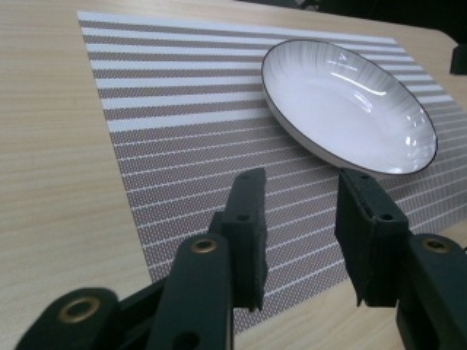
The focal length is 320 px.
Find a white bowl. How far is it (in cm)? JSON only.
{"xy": [343, 105], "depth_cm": 33.7}
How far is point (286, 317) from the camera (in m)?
0.184
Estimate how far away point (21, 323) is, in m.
0.141
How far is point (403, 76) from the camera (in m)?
0.444
